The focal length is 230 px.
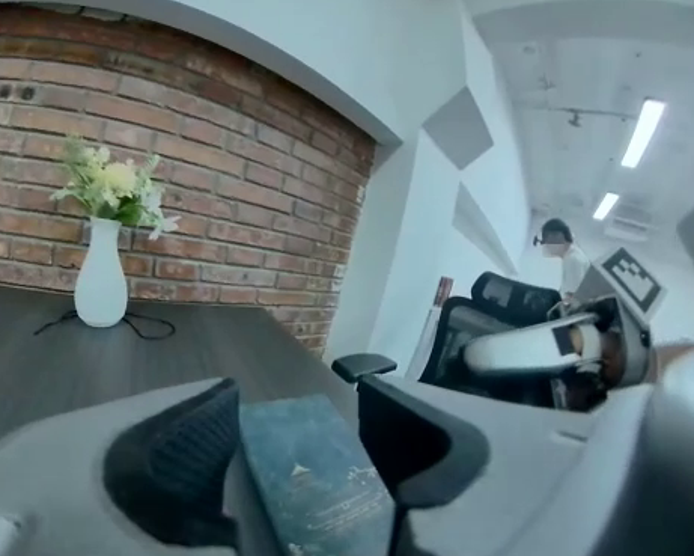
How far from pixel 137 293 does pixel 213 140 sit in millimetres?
434

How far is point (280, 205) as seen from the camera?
64.0cm

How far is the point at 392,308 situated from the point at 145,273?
799 mm

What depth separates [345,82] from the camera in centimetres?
52.2

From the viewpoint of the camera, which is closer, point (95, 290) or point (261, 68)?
point (95, 290)

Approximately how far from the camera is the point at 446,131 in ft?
2.54

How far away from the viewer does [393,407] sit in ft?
0.24

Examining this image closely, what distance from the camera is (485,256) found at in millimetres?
2474

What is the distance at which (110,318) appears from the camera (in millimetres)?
281

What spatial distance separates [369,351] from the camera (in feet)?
2.76

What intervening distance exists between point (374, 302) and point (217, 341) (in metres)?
0.55

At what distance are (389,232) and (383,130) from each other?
1.175ft

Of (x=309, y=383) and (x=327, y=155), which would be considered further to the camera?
(x=327, y=155)

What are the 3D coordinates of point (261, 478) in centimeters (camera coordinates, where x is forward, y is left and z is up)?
(17.2, 7.5, -20.0)

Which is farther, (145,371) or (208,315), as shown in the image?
(208,315)

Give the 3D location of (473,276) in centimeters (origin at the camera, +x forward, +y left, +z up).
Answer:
(225.7, -129.5, 0.9)

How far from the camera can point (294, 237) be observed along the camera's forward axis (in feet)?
2.31

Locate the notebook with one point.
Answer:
(313, 484)
